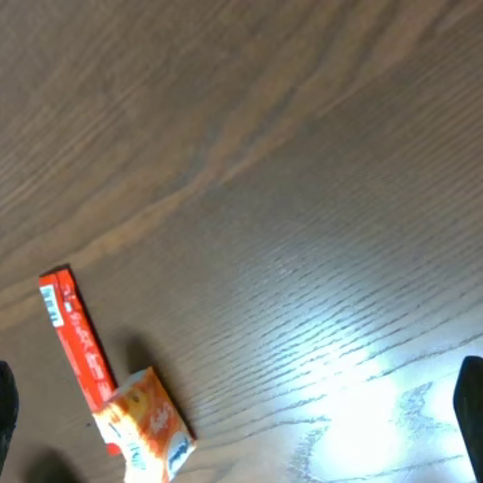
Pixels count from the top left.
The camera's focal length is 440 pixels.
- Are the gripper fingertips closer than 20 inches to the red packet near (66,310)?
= Yes.
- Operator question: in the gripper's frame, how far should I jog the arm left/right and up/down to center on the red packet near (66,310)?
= Left 5.0 inches, then down 4.7 inches.
